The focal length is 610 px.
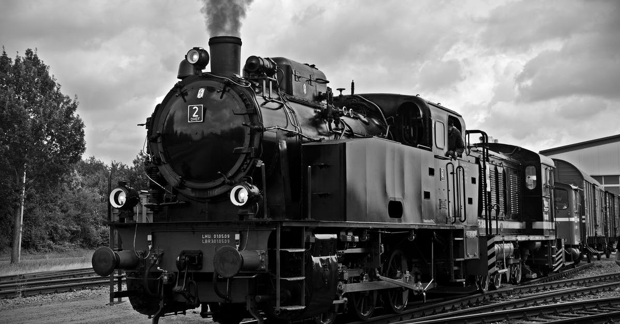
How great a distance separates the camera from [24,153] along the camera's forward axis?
23844 mm

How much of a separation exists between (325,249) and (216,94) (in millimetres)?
2638

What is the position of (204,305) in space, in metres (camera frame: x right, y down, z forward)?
(-1.56, 2.12, 8.99)

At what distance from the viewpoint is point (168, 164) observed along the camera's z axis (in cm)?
879

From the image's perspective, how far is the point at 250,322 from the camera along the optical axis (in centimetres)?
902

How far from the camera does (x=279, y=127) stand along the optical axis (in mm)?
8258

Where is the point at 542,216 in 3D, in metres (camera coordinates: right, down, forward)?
(6.48, 1.51, 16.92)

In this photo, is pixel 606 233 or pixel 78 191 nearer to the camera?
pixel 606 233

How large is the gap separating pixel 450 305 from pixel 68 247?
33.1 m

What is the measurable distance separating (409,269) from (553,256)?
829cm

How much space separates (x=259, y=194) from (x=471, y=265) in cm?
597

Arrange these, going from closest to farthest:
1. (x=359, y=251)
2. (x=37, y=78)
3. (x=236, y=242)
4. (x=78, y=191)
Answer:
(x=236, y=242), (x=359, y=251), (x=37, y=78), (x=78, y=191)

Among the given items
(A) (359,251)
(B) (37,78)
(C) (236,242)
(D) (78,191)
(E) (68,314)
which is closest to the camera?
(C) (236,242)

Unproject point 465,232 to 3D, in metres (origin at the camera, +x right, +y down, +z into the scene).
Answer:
(2.92, 1.32, 11.41)

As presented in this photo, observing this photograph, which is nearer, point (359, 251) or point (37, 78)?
point (359, 251)

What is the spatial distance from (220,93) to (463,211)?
570cm

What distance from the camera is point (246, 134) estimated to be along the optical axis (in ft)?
26.6

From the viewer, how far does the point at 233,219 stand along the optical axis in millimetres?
8164

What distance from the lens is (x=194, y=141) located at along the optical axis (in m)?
8.53

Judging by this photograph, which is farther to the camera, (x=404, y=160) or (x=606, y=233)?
(x=606, y=233)

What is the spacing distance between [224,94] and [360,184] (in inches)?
89.5

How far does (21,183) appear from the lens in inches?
950

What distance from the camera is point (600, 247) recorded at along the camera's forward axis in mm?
28094
